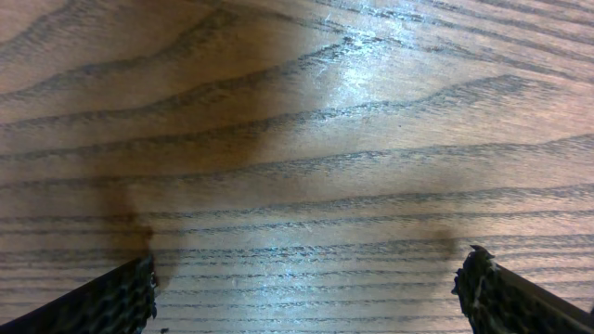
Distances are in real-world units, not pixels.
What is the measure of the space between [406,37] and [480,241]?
74mm

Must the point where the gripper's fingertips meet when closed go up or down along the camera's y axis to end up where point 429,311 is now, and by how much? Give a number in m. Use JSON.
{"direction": "down", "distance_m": 0.020}

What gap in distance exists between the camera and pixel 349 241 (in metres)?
0.10

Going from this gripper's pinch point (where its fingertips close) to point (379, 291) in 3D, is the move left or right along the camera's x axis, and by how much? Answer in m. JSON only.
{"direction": "right", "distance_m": 0.030}

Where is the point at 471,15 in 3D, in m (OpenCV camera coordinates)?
(0.047, -0.041, 0.081)

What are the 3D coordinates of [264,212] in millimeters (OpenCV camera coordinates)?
(-10, 14, 94)

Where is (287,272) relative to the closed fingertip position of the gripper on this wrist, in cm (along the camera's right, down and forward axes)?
(-0.3, 0.2, 0.7)

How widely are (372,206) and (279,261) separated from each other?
35 millimetres

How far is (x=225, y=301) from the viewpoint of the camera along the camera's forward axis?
10.4 centimetres

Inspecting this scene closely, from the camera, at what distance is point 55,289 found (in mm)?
97

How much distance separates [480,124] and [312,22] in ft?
0.19

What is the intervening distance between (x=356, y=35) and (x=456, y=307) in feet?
0.34

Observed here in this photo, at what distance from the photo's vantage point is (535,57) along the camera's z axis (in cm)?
8.6

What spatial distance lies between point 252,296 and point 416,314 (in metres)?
0.06

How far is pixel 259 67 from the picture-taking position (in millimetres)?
81

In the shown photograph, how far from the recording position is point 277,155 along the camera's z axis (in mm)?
89

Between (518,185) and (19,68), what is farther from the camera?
(518,185)

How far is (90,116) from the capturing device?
3.20 inches

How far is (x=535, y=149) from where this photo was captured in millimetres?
95

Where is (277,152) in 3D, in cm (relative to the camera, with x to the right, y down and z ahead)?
(-0.6, -0.4, 8.9)

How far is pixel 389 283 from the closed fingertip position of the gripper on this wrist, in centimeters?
3.6

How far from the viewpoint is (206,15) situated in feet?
0.25

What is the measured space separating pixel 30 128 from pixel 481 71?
127 mm
